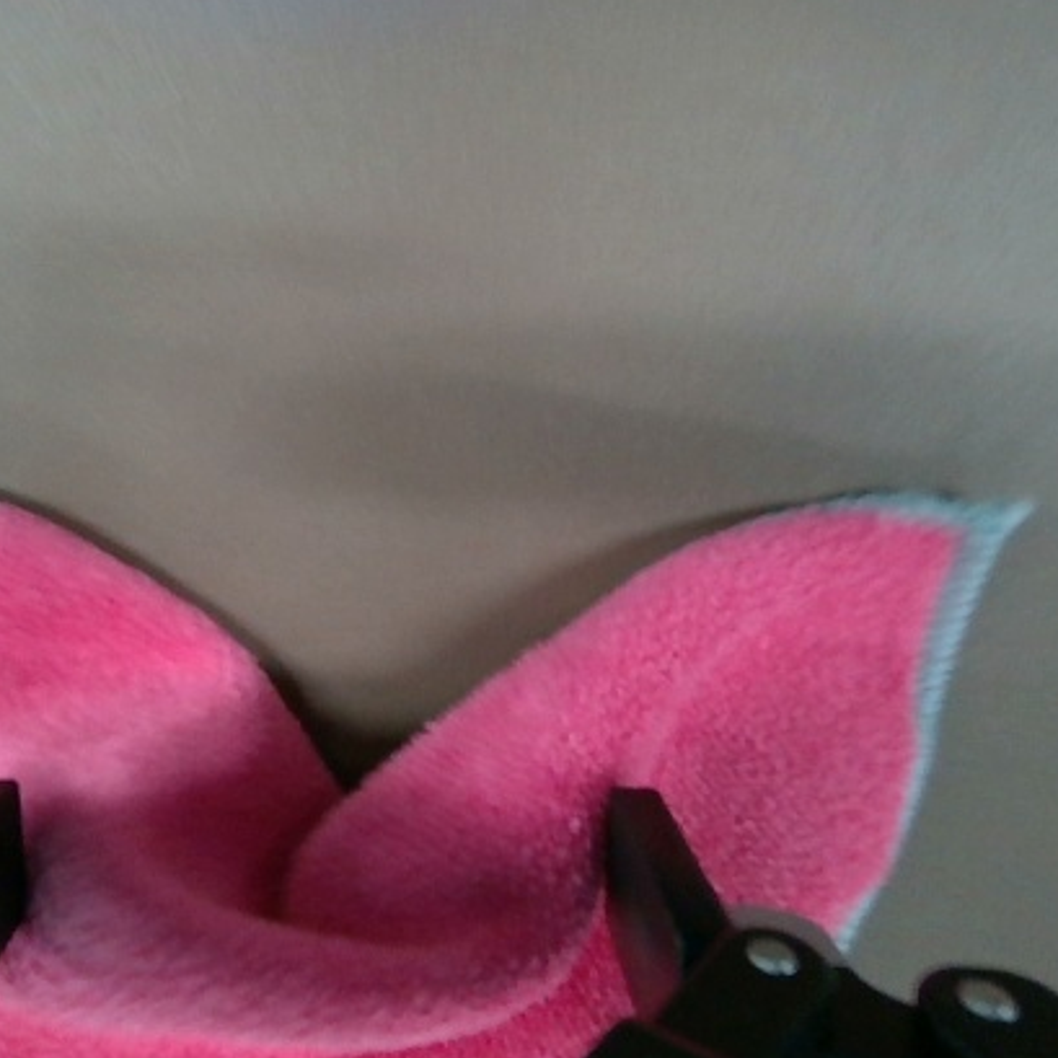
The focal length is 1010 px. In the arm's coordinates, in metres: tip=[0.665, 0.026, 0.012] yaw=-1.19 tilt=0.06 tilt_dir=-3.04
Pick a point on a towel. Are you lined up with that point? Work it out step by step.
Towel: at (334, 860)
Going straight down, the gripper lands at: (323, 810)
Gap right in the picture ≈ 0.002 m
Gap up in the picture ≈ -0.003 m
Picture right, in the arm's axes = (cos(yaw), sin(yaw)) = (cos(-1.19), sin(-1.19)) = (0.372, -0.928)
Picture up, in the arm's axes = (-sin(yaw), cos(yaw)) = (0.928, 0.372)
Move = gap right × picture right + gap up × picture up = 0.002 × (0.372, -0.928) + (-0.003) × (0.928, 0.372) = (-0.002, -0.003) m
New position = tip + move = (0.665, 0.026) + (-0.002, -0.003) = (0.663, 0.023) m
Length of the move = √((-0.002)² + (-0.003)²) = 0.004 m
Lined up (within 0.02 m)? 0.004 < 0.02, so yes
